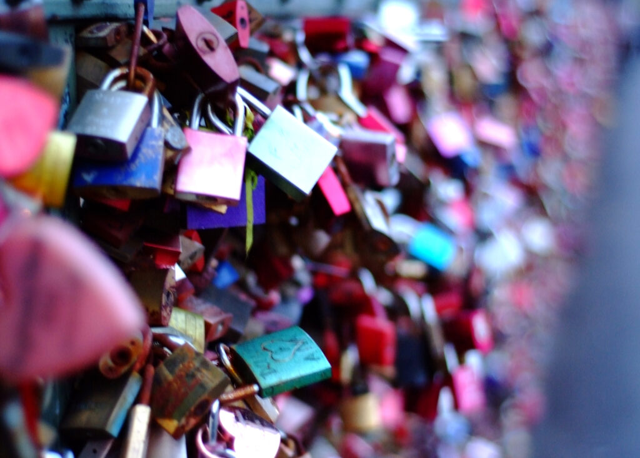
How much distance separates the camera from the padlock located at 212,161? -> Depth: 17.8 in.
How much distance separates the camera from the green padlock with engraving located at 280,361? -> Depth: 18.8 in.
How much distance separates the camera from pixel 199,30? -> Depth: 18.2 in.
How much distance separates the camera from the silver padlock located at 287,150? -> Depth: 19.1 in.
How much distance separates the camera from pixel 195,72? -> Depth: 18.5 in.
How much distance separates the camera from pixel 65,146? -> Depth: 15.0 in.
